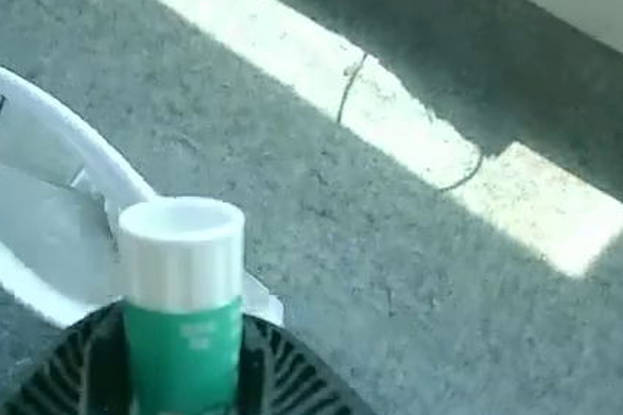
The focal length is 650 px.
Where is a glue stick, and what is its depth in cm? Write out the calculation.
Location: (182, 291)
Endpoints: (132, 373), (237, 373)
Apparent size = 237 - 132 = 105 px
Real size ~ 1.9 cm
Distance = focal length * real size / apparent size = 650 * 1.9 / 105 = 11.8 cm
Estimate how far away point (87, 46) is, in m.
0.422
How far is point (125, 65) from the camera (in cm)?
41.8
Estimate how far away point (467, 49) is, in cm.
44.1
